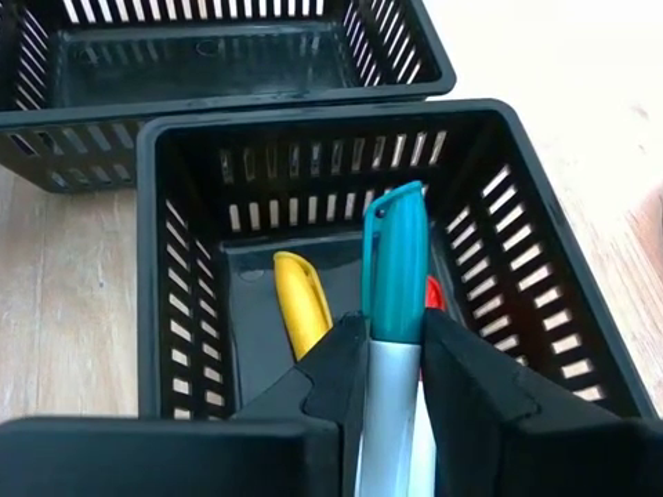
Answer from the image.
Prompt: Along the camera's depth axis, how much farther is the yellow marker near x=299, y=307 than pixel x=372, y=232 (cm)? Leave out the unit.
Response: 3.5

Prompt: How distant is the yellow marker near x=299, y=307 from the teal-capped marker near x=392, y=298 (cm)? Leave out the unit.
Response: 5.1

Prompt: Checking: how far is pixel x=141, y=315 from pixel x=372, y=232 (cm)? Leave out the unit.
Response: 5.5

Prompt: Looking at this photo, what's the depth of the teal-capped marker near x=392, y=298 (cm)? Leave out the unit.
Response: 9.9

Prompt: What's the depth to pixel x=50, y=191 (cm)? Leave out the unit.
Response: 16.0

